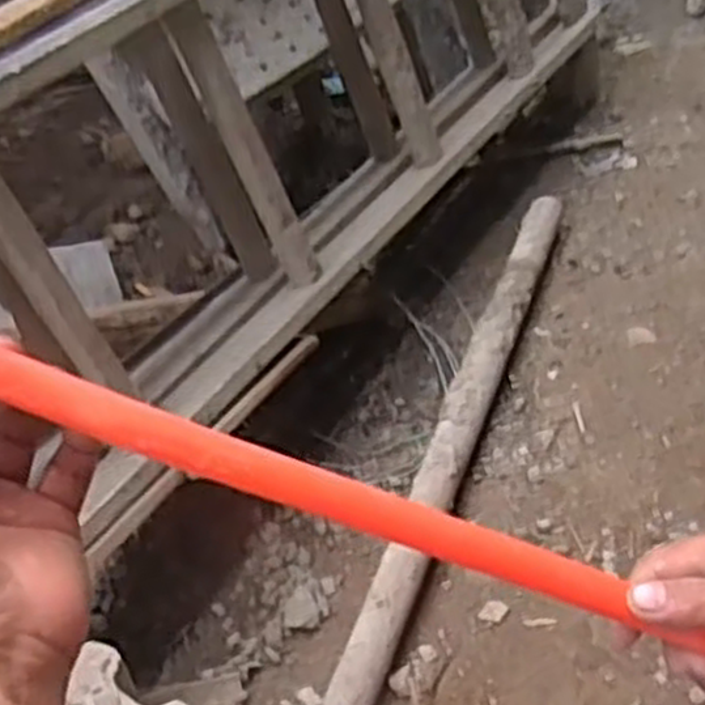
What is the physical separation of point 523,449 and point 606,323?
23.5cm

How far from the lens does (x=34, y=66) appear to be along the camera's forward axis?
873 millimetres

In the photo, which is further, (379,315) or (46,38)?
(379,315)

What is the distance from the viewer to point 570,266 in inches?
53.74

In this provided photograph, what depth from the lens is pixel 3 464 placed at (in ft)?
1.495

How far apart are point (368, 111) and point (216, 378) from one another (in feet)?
1.535

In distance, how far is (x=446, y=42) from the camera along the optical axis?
1.662 m

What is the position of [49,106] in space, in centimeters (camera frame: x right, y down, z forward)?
(-48.2, -39.2, 173.0)

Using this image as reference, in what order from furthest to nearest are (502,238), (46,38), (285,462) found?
(502,238)
(46,38)
(285,462)

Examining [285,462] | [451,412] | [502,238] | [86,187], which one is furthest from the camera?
[86,187]

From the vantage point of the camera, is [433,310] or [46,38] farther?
[433,310]

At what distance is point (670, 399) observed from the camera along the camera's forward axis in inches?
46.55

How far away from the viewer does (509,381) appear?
1233 mm

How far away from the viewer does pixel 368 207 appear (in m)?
1.277

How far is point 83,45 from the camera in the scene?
2.932 feet

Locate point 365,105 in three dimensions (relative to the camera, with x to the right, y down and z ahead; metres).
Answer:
(0.022, -0.312, 1.310)

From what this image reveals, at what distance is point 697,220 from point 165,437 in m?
1.162

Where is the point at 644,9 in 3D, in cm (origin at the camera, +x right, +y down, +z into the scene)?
(52.6, -61.0, 179.4)

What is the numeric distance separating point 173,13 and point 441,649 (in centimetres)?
66.9

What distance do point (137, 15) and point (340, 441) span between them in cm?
50.7

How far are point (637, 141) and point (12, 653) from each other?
1.367 meters

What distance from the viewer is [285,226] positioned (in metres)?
1.108

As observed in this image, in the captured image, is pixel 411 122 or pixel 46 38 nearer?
pixel 46 38
